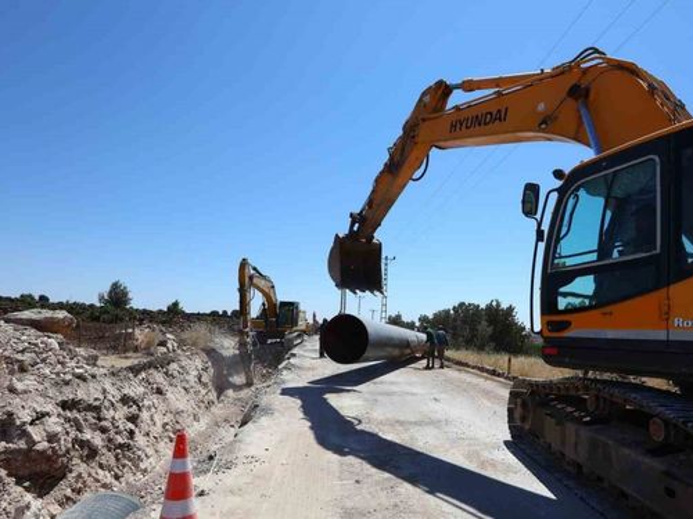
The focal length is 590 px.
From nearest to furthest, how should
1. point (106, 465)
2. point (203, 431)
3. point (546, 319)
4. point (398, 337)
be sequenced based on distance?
point (546, 319)
point (106, 465)
point (203, 431)
point (398, 337)

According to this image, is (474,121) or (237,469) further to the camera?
(474,121)

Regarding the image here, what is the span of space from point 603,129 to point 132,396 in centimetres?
863

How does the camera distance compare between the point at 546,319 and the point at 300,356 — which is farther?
the point at 300,356

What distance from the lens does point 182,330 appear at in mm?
26915

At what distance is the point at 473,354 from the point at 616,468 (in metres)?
18.9

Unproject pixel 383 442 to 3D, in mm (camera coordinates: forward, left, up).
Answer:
(7727, -485, -2399)

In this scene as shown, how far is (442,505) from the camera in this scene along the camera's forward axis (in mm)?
5214

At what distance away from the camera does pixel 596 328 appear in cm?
499

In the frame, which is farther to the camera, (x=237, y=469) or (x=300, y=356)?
(x=300, y=356)

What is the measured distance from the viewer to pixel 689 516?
3.72 metres

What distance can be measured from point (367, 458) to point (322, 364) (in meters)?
12.0

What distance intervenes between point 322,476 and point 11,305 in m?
31.2

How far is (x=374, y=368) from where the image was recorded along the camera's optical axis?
17.6 m

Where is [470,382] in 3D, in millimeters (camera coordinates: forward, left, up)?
(14513, -3081, -3061)

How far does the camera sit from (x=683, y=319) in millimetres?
4199

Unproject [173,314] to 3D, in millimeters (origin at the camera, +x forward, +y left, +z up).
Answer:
(50216, 14399, -4645)

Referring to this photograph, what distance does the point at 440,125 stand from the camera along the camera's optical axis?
10.4m

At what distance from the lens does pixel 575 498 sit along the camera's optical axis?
525 cm

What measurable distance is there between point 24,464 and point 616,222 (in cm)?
661

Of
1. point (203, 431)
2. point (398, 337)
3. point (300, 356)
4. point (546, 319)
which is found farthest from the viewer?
point (300, 356)

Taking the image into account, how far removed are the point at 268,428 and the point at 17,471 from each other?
3101mm

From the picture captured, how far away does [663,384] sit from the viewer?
9775 mm
